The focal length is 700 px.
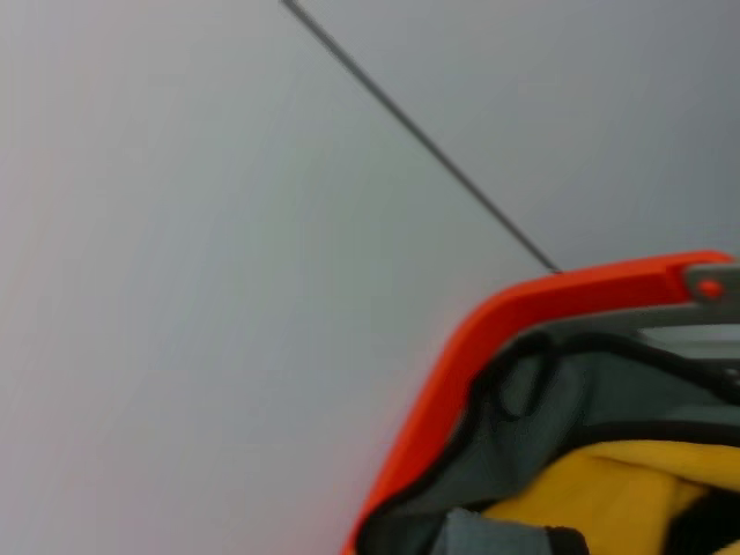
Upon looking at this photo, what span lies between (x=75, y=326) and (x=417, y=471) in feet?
0.543

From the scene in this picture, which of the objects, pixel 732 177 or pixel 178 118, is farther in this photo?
pixel 732 177

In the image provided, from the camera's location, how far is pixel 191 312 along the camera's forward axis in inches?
11.50

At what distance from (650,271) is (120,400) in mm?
222

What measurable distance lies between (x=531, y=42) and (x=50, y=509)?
0.296 meters

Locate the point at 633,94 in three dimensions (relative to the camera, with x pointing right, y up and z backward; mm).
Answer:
(143, 99, -375)

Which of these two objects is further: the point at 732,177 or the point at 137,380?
the point at 732,177

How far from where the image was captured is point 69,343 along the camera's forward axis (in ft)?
0.898

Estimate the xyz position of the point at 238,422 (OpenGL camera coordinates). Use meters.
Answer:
(-0.053, -0.062, -0.305)

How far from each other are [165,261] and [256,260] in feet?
0.123

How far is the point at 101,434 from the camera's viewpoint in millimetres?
282

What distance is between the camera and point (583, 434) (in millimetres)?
322

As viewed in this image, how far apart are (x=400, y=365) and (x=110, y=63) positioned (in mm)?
182

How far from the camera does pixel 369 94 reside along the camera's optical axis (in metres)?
0.316

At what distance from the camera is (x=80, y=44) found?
0.265m

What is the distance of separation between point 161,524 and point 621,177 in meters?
0.283

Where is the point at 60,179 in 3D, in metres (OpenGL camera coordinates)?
(-0.113, 0.038, -0.267)

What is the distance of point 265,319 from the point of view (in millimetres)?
306

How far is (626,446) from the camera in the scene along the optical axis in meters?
0.301

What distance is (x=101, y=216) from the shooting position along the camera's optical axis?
274mm
